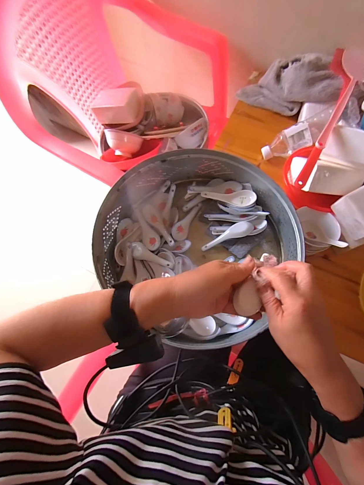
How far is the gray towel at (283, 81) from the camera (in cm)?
59.5
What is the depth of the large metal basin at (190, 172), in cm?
48.8
